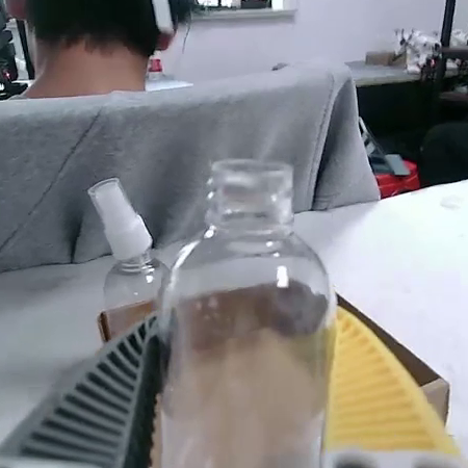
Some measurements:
To back away from the bottle at column 134, row 280, should the gripper move toward the right or left side of the image?

right

Would a person facing the camera need to reach to their left to get the bottle at column 134, row 280?

no

